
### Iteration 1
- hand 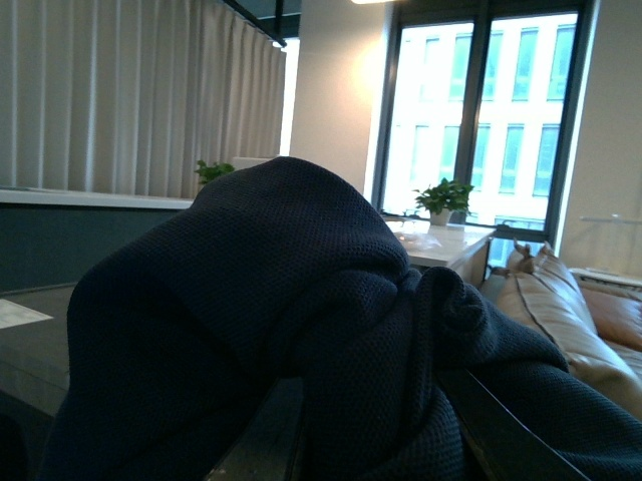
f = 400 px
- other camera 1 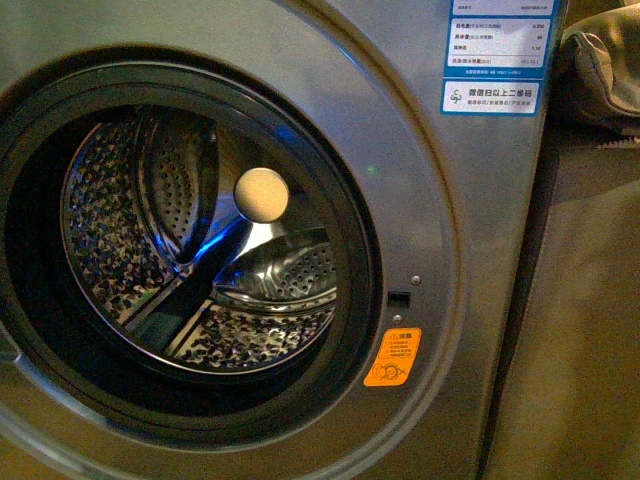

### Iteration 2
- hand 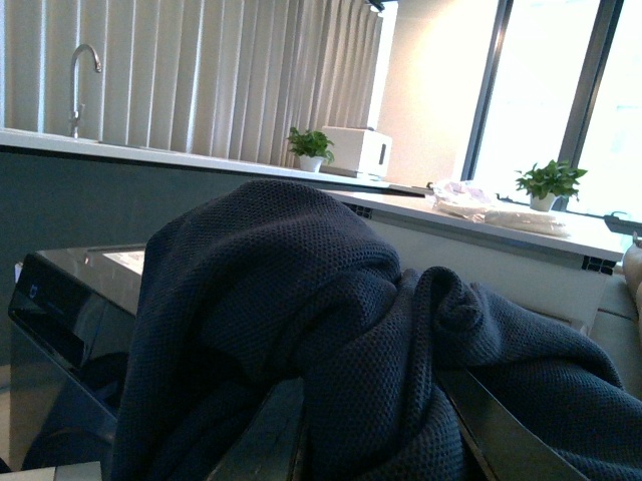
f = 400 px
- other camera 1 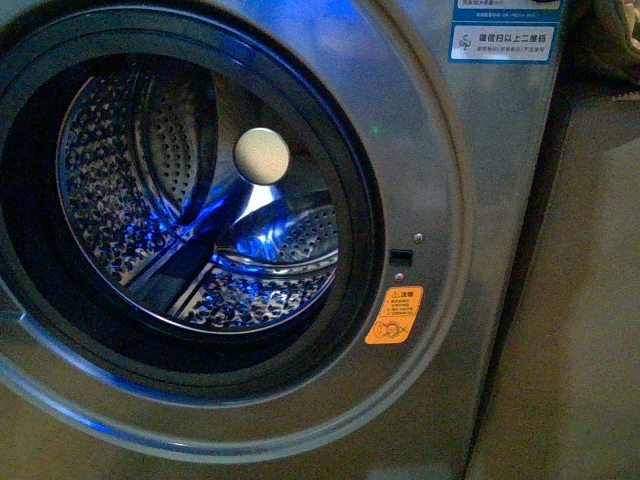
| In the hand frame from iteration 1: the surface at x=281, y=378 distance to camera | 0.08 metres |
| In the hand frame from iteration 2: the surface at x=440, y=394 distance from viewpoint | 0.07 metres |
